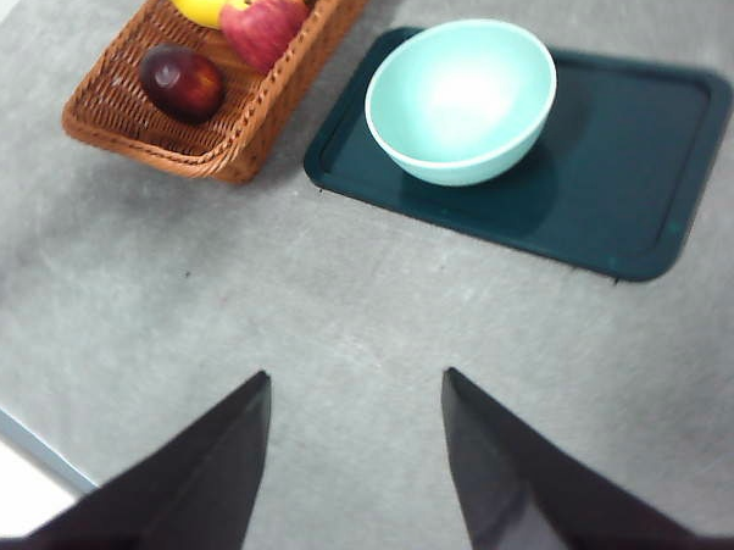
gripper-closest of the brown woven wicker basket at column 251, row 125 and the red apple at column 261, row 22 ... the brown woven wicker basket
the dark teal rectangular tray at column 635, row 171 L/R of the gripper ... right
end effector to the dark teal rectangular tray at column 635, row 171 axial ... 0.243 meters
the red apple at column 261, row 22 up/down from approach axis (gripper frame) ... up: 0.086 meters
